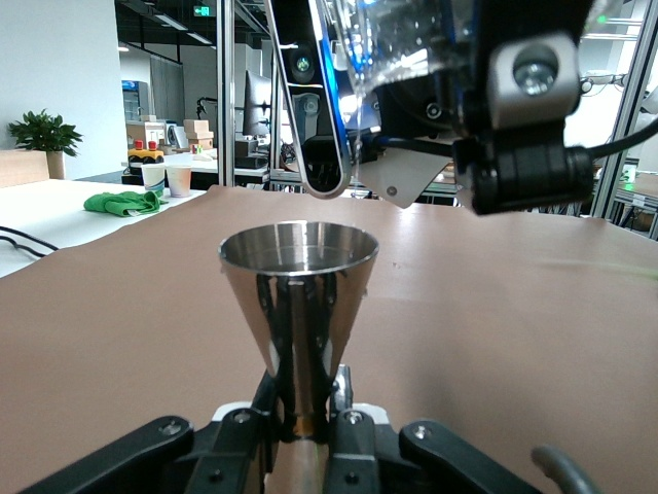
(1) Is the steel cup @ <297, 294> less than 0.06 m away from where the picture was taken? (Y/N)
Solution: N
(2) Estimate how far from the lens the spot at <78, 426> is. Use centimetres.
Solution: Around 28.4 cm
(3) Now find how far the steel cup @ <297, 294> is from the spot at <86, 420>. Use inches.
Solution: Around 10.9 in
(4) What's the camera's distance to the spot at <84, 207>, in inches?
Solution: Around 36.7 in
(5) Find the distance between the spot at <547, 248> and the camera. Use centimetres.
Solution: Around 83.5 cm
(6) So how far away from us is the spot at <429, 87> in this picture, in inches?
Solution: Around 7.3 in
